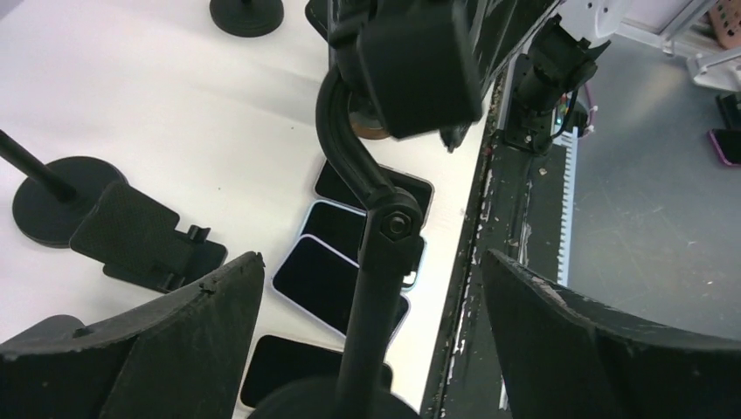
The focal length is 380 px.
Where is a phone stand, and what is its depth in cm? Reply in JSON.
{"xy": [60, 191], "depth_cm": 40.3}
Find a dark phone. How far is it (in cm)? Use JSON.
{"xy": [330, 188], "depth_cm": 48.0}
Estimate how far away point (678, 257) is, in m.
0.524
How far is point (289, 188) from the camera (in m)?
0.481
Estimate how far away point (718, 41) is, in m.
0.757
